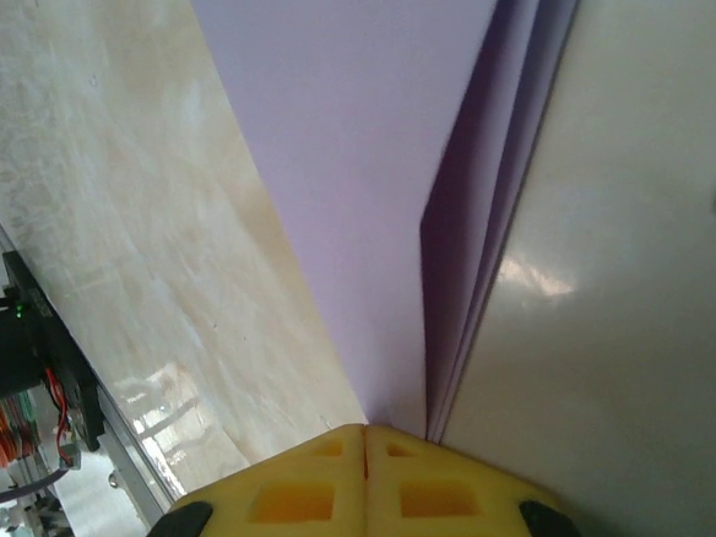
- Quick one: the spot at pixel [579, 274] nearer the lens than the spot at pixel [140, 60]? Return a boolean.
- True
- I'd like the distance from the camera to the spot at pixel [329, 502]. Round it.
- 7 cm
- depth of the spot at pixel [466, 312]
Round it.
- 7 cm
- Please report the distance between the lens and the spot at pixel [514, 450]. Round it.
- 7 cm
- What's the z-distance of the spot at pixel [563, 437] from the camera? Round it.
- 6 cm
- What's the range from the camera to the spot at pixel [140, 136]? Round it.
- 14 cm
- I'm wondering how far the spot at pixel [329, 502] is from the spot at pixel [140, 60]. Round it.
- 12 cm
